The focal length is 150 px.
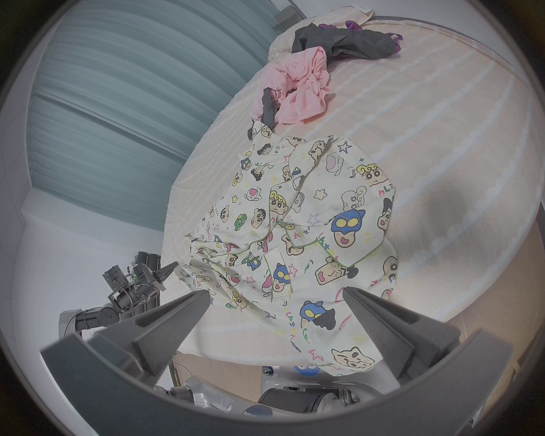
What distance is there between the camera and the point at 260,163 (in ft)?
1.193

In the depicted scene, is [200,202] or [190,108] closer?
[200,202]

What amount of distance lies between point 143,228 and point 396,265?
3.061 m

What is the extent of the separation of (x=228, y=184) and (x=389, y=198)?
440 mm

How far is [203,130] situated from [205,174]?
1004 mm

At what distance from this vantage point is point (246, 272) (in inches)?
11.93

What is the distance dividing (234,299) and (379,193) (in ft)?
1.038

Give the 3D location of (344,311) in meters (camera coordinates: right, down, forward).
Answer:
(0.091, 0.118, 0.154)

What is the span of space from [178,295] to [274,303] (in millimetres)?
568

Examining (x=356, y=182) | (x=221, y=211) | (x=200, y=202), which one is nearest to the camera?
(x=356, y=182)

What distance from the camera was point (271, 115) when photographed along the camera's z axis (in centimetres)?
37.6

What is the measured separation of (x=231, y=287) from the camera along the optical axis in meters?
0.292

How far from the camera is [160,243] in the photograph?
7.066 feet

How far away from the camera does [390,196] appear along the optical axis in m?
0.167

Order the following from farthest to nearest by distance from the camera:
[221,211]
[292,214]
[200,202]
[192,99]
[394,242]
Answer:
[192,99] → [200,202] → [221,211] → [292,214] → [394,242]

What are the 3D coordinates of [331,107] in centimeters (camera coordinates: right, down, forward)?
(13.8, -25.8, 27.7)

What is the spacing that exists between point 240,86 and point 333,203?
1.517 metres

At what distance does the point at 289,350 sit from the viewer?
0.193 meters

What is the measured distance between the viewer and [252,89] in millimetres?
679

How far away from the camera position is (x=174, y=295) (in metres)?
0.574

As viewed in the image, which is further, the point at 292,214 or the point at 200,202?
the point at 200,202

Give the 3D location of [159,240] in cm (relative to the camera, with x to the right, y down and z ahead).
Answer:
(-198.3, 40.4, 217.4)
